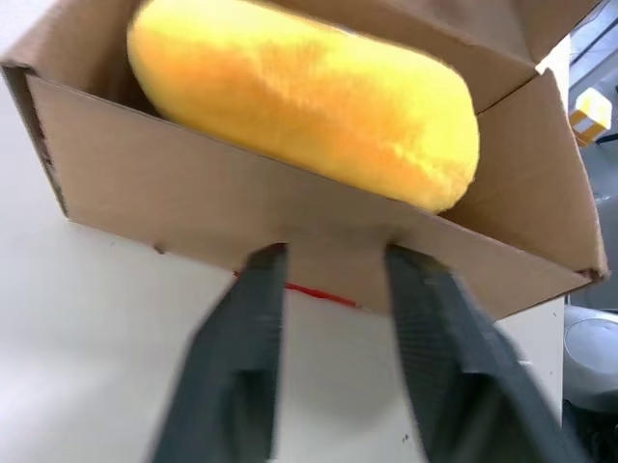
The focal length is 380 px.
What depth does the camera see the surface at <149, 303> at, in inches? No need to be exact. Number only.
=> 4
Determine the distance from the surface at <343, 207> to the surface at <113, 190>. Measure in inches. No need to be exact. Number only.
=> 2
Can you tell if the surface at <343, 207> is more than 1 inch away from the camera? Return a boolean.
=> true
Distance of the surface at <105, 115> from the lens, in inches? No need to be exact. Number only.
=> 3
